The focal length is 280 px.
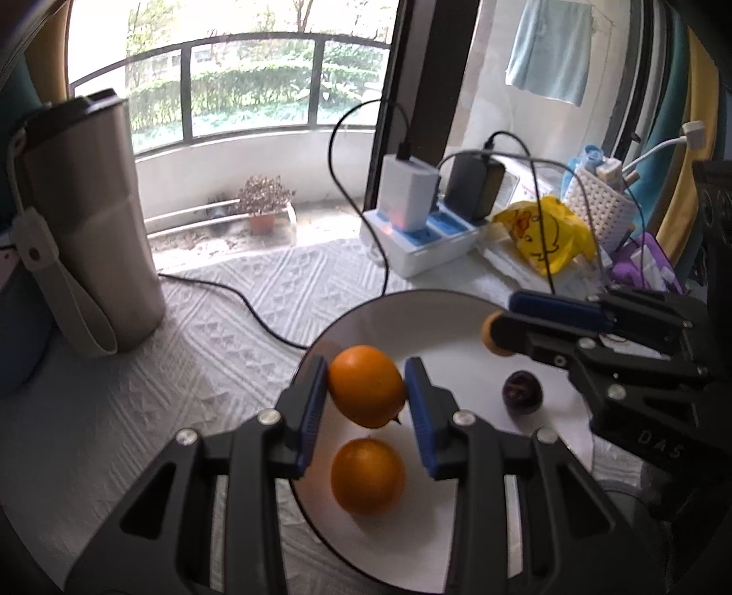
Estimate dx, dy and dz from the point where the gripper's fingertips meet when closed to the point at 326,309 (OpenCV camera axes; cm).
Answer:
(-2.6, -2.5, 6.9)

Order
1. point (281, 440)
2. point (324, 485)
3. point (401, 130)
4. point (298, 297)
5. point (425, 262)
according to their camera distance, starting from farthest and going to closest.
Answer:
point (401, 130) → point (425, 262) → point (298, 297) → point (324, 485) → point (281, 440)

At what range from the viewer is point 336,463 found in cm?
10.1

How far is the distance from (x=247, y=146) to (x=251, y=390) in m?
1.55

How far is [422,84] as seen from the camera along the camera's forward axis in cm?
23.2

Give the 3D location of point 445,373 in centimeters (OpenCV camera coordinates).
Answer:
(5.1, 4.9, 16.4)

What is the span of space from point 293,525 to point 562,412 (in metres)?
0.17

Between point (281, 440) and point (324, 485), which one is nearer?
point (281, 440)

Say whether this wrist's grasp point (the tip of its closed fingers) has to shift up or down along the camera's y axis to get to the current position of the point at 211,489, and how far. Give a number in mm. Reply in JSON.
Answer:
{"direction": "down", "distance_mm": 23}

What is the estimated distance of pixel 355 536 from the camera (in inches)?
3.34

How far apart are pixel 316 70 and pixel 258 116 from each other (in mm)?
447

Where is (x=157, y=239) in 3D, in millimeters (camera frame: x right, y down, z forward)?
(-1209, -331, 1296)

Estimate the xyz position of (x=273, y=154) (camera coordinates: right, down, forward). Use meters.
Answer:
(-0.511, -0.799, 1.386)

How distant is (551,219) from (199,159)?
1608mm

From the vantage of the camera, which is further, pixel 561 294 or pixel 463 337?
pixel 561 294

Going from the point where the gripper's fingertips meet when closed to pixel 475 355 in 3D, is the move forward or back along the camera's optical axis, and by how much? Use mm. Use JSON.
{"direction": "forward", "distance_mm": 45}

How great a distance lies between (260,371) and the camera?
156mm

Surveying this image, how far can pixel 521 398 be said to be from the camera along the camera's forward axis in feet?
0.44

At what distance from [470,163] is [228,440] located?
27.4 centimetres

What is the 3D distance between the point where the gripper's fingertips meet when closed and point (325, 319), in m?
0.07

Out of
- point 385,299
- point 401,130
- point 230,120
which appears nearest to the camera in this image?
point 385,299

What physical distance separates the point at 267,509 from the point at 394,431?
0.10m

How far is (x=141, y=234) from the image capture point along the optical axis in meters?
0.13

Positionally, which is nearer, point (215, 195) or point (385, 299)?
point (385, 299)

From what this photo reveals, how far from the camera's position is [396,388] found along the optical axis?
0.11 metres

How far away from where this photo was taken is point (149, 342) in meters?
0.15

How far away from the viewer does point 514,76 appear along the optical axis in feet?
3.23
